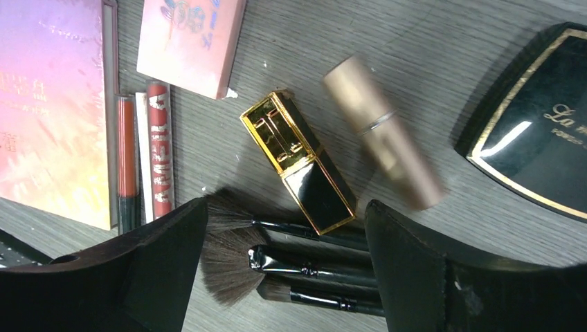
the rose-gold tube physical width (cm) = 2
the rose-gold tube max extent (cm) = 8
